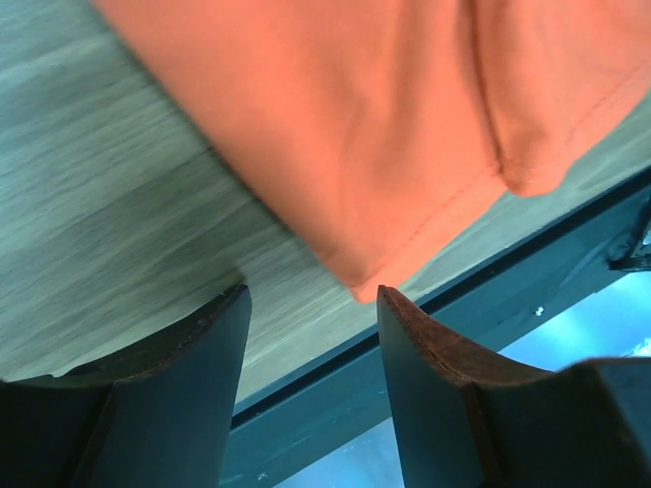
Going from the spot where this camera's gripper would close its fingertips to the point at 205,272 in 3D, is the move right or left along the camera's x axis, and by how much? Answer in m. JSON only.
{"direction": "left", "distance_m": 0.036}

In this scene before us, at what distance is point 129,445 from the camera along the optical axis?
63 millimetres

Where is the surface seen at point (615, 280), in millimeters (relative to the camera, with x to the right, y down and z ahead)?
(250, 26, 343)

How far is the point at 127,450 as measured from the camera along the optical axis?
2.47 inches

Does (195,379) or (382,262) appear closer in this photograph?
(195,379)

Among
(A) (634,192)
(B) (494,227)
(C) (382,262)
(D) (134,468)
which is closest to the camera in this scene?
(D) (134,468)

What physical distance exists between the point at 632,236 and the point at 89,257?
1.118 feet

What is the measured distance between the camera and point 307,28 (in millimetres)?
95

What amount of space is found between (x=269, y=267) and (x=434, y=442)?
0.09 meters

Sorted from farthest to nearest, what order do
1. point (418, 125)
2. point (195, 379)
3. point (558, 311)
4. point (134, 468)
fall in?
point (558, 311), point (418, 125), point (195, 379), point (134, 468)

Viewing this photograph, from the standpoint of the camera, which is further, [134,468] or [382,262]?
[382,262]

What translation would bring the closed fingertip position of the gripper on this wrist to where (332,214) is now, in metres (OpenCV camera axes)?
(0.007, -0.028, -0.018)

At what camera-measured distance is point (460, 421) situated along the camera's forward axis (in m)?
0.06

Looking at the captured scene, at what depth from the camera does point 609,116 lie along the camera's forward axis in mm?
152

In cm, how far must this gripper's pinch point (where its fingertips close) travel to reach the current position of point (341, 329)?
6.1

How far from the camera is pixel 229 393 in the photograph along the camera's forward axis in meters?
0.12

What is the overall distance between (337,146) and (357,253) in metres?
0.04

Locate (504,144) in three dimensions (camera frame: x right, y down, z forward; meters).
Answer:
(0.062, -0.037, 0.140)

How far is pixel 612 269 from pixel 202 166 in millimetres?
324

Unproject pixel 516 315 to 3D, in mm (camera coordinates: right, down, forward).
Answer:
(141, 49, 297)

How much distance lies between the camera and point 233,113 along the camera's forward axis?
0.328ft

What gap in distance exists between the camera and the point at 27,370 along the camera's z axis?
13.1cm

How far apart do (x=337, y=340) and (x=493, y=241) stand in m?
0.10

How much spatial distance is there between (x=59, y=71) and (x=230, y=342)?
82 mm

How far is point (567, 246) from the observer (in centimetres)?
25.9

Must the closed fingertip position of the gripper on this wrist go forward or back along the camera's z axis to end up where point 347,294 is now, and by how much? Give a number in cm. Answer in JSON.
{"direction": "forward", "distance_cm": 3.4}

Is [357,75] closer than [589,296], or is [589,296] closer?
[357,75]
